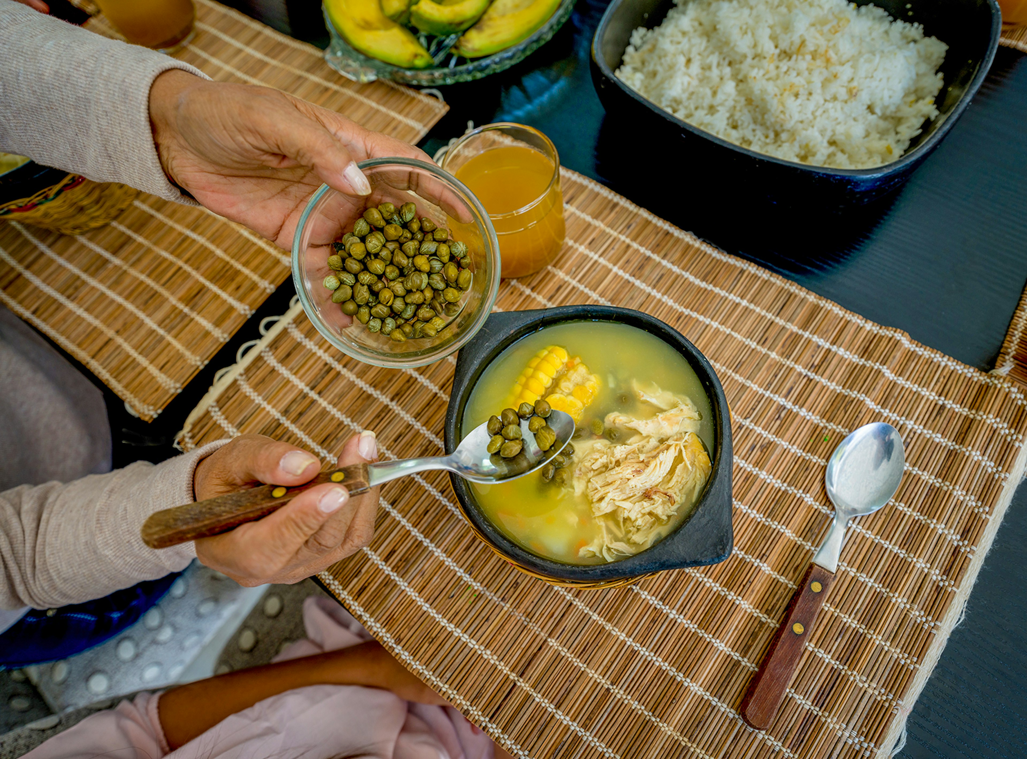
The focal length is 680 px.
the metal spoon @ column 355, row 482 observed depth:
29.6 cm
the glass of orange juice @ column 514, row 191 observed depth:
42.5 cm
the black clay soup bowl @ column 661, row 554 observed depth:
29.6 cm
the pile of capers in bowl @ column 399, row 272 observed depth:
36.0 cm
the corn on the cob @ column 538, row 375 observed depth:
35.3 cm
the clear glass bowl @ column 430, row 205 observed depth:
37.6 cm
